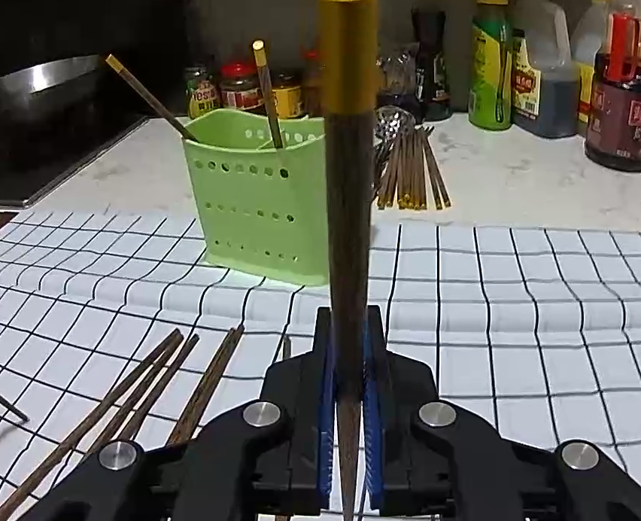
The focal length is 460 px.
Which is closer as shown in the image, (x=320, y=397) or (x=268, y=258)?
(x=320, y=397)

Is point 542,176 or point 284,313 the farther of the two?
point 542,176

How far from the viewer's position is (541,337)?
1.079 ft

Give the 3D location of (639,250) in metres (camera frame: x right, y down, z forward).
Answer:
(0.335, -0.002, 0.405)

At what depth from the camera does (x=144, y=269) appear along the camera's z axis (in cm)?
45.3

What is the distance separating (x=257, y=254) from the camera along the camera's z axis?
16.68 inches

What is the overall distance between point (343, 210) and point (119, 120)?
3.152 feet

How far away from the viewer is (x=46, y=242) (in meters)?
0.51

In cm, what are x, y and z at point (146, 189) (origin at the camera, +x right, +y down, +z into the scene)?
(-25.2, -9.7, 62.9)

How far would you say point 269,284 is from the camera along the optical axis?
16.17 inches

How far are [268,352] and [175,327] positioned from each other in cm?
8.9

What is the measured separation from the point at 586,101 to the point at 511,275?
44.9cm

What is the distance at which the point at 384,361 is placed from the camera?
0.10m

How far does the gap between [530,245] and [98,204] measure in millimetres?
556

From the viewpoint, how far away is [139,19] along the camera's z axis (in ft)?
2.60

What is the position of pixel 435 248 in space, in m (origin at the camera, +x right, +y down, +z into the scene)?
(0.112, -0.011, 0.445)

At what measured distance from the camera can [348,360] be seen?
0.310 ft

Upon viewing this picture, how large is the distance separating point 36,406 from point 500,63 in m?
0.76

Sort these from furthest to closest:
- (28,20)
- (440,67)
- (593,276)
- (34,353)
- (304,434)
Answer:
(28,20)
(440,67)
(593,276)
(34,353)
(304,434)

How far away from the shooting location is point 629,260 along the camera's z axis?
15.49 inches

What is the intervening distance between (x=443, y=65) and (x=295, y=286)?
0.53 m

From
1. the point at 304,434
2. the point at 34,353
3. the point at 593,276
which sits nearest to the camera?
the point at 304,434

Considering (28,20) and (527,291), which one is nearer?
(527,291)
